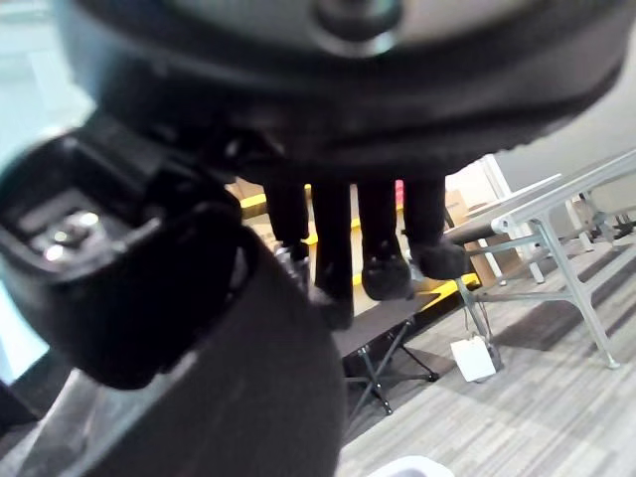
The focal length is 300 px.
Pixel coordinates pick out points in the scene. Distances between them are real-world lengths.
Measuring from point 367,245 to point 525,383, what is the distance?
4.751 feet

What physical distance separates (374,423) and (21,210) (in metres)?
1.543

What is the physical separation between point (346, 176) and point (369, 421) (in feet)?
5.048

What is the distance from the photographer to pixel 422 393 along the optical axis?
55.63 inches

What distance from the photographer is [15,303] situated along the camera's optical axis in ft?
0.149

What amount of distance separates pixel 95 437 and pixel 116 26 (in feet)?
0.228

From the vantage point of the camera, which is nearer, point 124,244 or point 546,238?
point 124,244

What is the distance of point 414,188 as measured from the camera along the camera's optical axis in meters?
0.099

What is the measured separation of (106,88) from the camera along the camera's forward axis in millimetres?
49

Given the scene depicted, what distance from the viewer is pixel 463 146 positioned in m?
0.062

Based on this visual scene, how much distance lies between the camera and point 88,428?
7.0 centimetres

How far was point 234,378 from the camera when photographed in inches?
2.00

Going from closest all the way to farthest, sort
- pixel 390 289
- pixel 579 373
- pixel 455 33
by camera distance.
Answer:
pixel 455 33 < pixel 390 289 < pixel 579 373

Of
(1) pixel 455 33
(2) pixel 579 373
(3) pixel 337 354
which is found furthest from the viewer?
(2) pixel 579 373

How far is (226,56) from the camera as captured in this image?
0.148ft

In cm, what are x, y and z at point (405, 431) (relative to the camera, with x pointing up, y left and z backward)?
(-73.9, -32.0, -121.6)

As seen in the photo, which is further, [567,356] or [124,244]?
[567,356]

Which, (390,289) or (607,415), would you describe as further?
(607,415)

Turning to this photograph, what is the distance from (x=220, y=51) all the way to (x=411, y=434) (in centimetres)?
142.0

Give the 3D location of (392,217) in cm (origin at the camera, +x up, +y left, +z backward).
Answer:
(1.0, -2.4, -10.9)

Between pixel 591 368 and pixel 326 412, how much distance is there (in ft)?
5.004

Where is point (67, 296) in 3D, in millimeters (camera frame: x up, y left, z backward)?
(-7, 38, -45)

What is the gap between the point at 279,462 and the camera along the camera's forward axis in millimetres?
56
